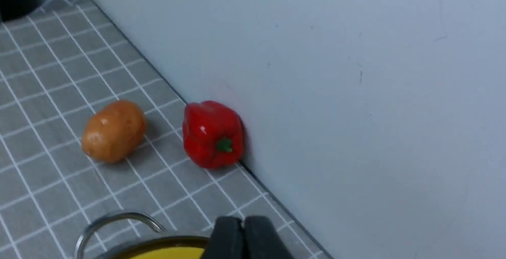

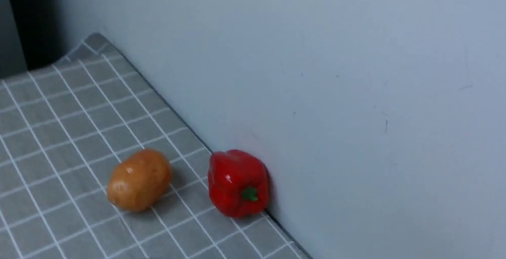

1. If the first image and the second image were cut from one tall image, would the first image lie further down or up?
Down.
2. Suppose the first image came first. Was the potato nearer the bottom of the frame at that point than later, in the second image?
No.
